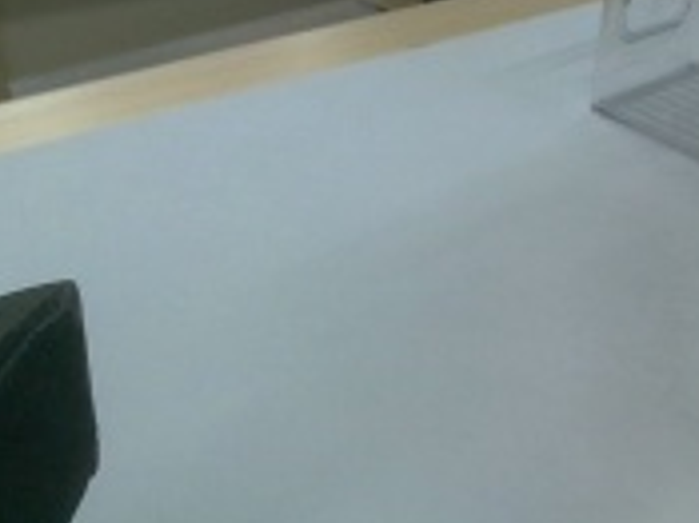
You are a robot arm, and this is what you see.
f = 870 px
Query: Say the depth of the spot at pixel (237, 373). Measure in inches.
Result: Around 10.7 inches.
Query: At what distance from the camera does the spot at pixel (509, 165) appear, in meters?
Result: 0.374 meters or so.
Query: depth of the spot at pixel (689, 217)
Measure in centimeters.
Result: Around 33.8 centimeters.
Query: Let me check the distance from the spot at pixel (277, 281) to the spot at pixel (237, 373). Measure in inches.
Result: 1.9 inches
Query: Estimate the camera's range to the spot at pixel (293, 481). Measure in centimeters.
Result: I'd estimate 23.6 centimeters.
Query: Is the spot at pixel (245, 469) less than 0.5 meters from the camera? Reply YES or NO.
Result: YES.
